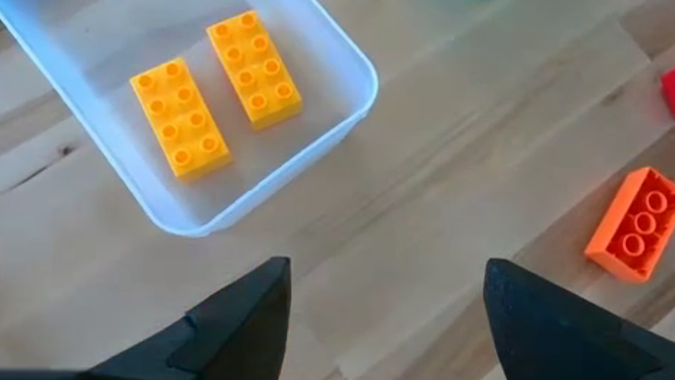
Is the yellow studded block near x=243, y=44 too wide to go between the gripper's fingers at their full opening of 1.6 cm? -> yes
Up or down in the image: which way must the orange block near x=641, y=220 move to reach the yellow studded block near x=243, y=44? -> up
Going by the photo, to move the yellow studded block near x=243, y=44 to where the orange block near x=641, y=220 is, would you go right or left? -> right
Is a finger opening of 9 cm wide enough for the orange block near x=641, y=220? -> yes
